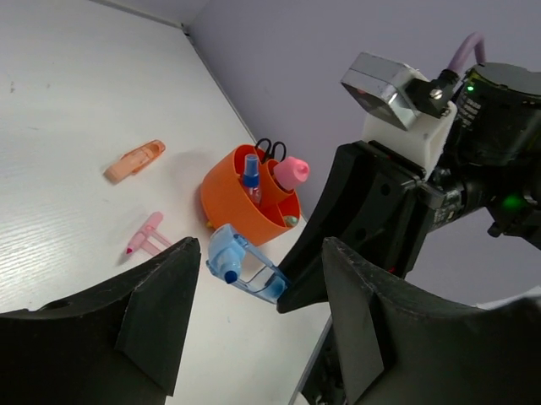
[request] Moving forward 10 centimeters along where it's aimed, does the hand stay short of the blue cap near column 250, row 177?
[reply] Yes.
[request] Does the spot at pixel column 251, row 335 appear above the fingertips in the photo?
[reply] No.
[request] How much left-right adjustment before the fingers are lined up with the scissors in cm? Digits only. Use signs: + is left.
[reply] -0.1
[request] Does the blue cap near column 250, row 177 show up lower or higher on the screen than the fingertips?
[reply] Higher.
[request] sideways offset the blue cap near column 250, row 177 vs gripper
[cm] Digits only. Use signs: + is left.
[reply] +2.2
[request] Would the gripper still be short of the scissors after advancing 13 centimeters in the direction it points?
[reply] Yes.
